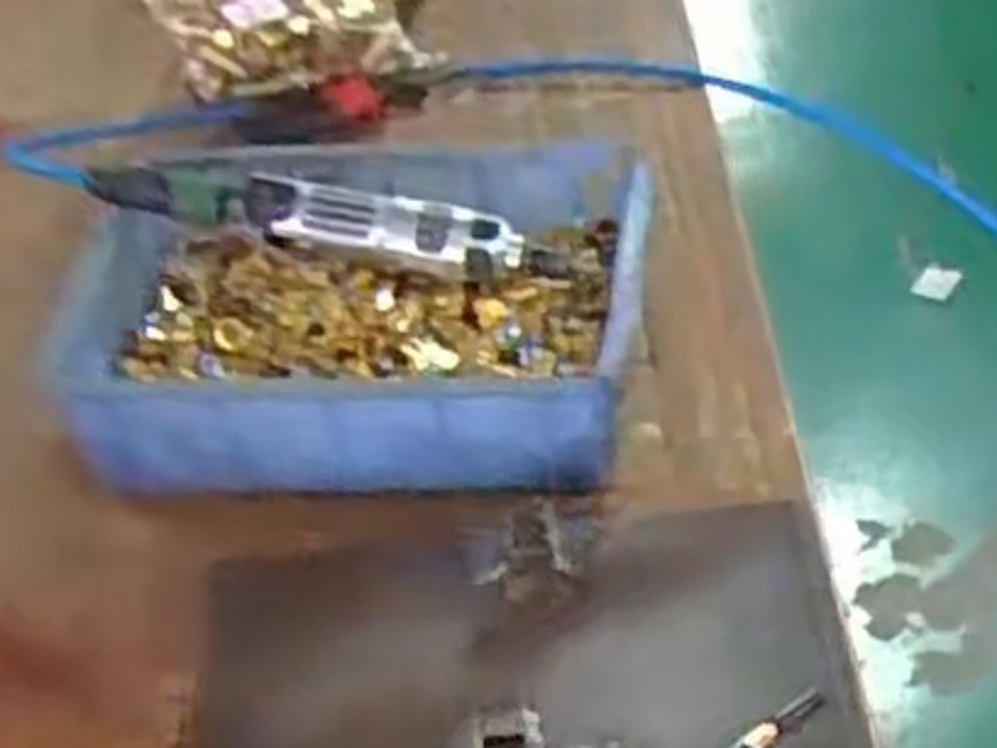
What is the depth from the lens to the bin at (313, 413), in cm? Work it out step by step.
Edge pixels: (53, 316), (640, 316)
True size across the line of sight: about 32.2 cm
Apparent size = 640 - 53 = 587 px
Focal length: about 1540 px
Distance from the camera = focal length * true size / apparent size = 1540 * 32.2 / 587 = 84.5 cm
